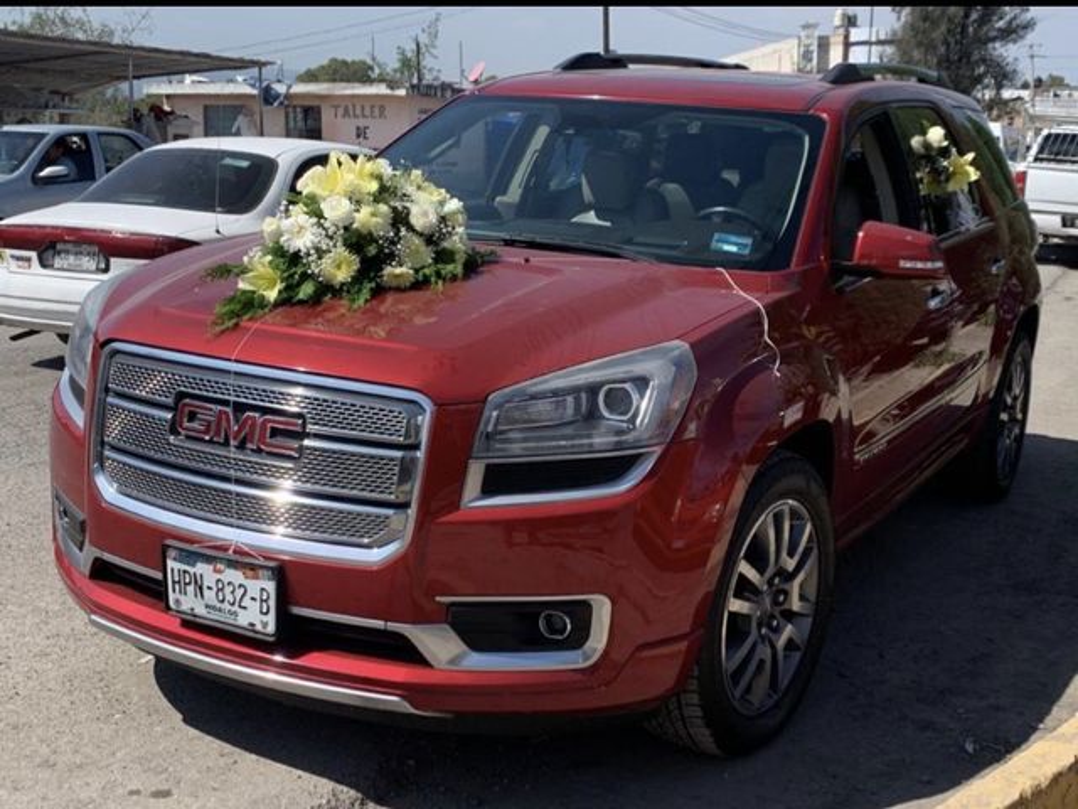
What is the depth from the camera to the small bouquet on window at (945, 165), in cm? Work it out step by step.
Edge pixels: (938, 125), (938, 196)
Physical size across the view ≈ 28.6 cm
Size in pixels = 196 − 125 = 71 px
Focal length ≈ 1310 px
Depth = focal length × physical size ÷ size in pixels = 1310 × 28.6 ÷ 71 = 527.7 cm
